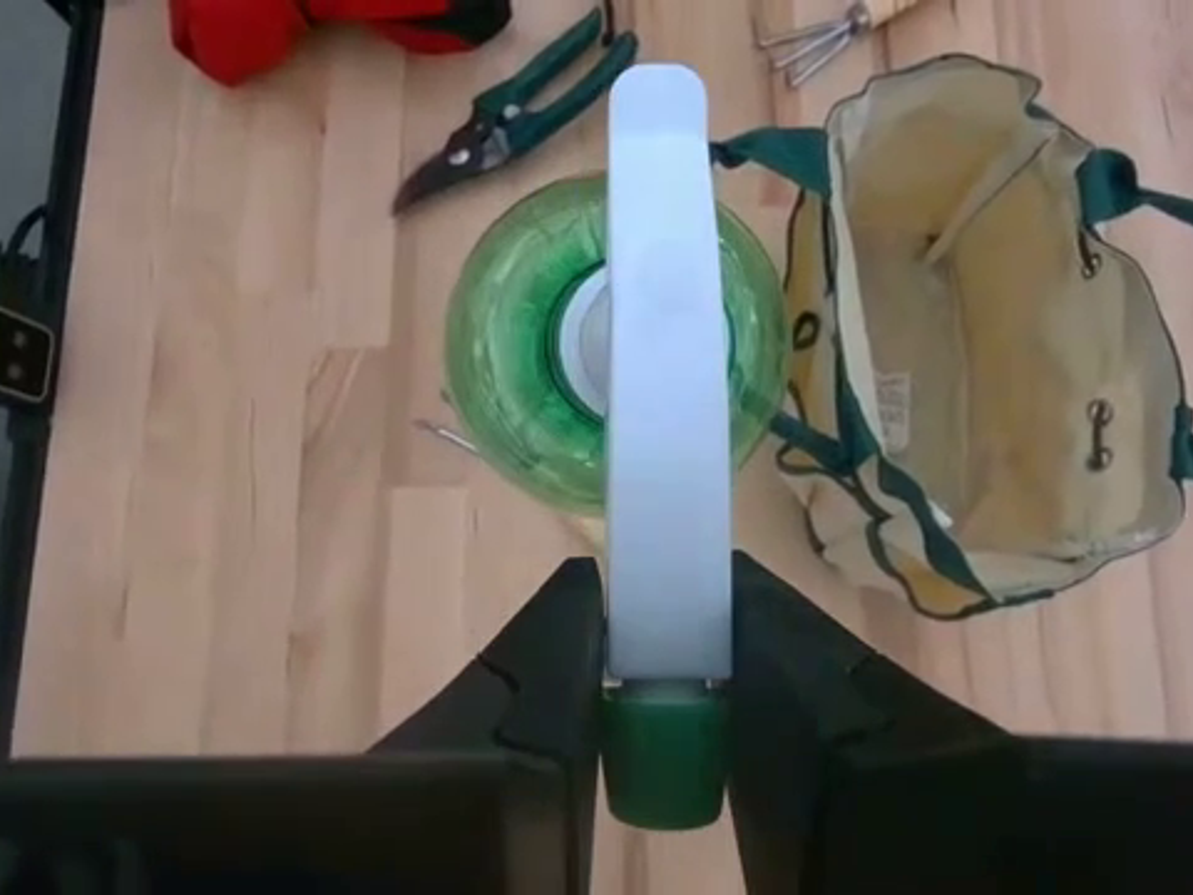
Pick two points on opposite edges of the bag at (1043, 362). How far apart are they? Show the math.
Actual size ≈ 19.2 cm
Edges: (917, 68), (1125, 553)
Size in the image = sqrt((1125 - 917)^2 + (553 - 68)^2) = 528 px
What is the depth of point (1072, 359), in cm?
32.1
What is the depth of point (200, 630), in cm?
43.0
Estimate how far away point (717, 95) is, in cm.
46.4
